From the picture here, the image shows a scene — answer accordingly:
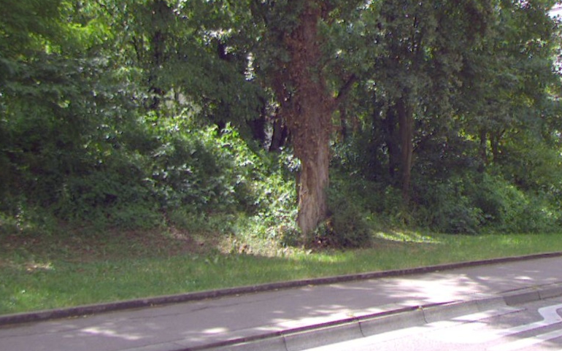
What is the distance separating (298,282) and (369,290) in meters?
0.96

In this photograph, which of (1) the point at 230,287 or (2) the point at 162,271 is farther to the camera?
(2) the point at 162,271

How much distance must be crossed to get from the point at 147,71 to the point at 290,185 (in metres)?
6.28

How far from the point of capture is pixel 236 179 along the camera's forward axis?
595 inches

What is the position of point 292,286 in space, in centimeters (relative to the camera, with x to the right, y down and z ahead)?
(14, 131, 893)

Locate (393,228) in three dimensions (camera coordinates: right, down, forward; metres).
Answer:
(2.71, 1.25, 17.63)

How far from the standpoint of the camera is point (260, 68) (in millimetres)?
13424

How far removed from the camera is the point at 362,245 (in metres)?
13.4

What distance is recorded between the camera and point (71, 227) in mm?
12652

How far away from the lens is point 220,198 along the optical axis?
1481cm

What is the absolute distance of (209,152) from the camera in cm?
1568

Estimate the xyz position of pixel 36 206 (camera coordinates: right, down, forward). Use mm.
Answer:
(-4415, 538, 12997)

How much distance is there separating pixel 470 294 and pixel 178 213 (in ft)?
22.2

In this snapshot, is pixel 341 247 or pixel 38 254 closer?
pixel 38 254

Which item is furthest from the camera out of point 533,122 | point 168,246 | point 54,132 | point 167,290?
point 533,122

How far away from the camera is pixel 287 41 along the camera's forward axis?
13.2 meters

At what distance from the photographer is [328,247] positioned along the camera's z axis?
516 inches

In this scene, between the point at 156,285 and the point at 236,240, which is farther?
the point at 236,240

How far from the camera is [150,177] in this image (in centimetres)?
1424

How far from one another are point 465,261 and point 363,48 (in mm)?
3780

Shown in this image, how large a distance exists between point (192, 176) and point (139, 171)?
1176 mm

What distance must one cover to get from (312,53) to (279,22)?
848 millimetres

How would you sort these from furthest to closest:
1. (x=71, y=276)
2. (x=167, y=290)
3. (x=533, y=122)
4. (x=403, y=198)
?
(x=533, y=122)
(x=403, y=198)
(x=71, y=276)
(x=167, y=290)
